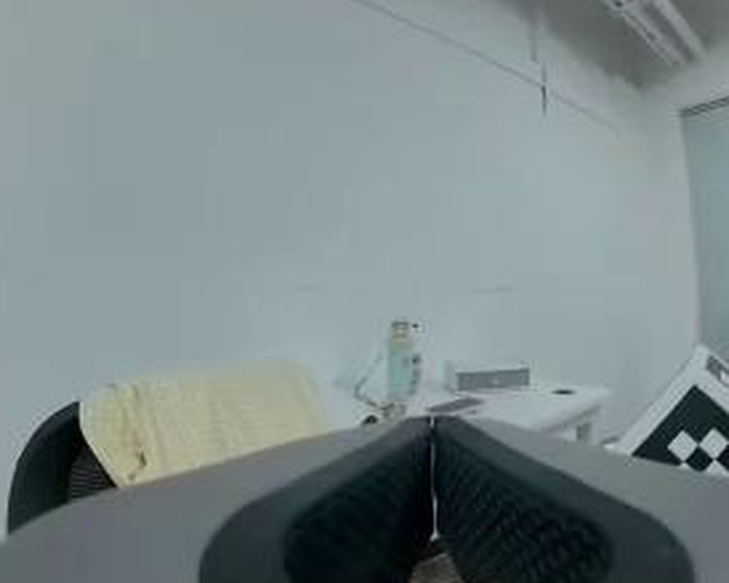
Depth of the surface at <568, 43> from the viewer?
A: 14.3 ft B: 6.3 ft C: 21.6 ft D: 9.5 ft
B
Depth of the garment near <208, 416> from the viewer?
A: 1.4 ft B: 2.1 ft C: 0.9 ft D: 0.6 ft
C
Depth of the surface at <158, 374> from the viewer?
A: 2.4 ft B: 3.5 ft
B
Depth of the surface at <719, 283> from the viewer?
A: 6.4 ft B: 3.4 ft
A
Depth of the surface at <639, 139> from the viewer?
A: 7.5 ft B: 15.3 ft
A
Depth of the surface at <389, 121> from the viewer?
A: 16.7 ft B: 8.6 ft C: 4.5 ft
C
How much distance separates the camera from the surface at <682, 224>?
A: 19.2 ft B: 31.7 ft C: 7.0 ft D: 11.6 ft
C
